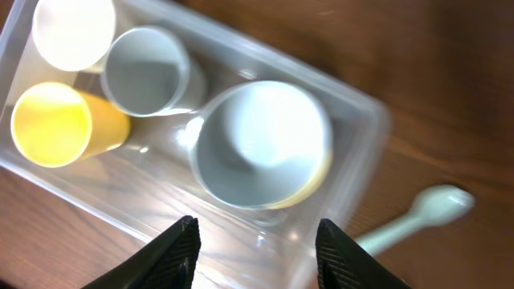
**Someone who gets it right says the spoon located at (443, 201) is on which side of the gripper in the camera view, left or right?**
right

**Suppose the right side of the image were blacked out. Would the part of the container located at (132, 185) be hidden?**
no

